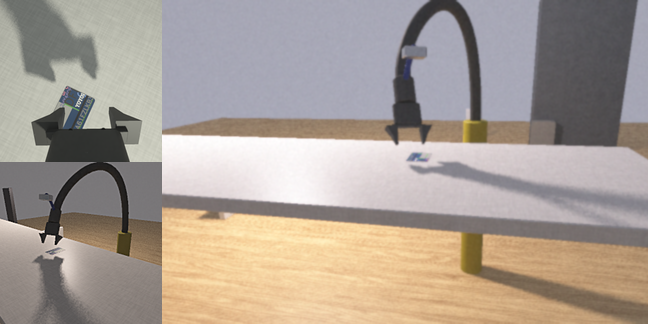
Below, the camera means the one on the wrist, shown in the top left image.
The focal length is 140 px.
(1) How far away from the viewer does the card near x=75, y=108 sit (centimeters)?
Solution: 23.5 centimetres.
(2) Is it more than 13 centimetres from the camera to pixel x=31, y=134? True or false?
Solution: True.
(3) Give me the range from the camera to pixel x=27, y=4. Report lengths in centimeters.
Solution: 26.1 centimetres.
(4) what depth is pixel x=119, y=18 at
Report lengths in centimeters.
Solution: 26.0 centimetres.
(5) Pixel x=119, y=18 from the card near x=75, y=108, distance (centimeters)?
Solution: 18.2 centimetres.
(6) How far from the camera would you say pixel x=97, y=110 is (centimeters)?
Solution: 23.6 centimetres.
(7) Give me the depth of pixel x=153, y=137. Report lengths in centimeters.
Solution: 23.0 centimetres.
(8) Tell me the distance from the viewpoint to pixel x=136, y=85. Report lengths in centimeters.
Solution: 24.2 centimetres.
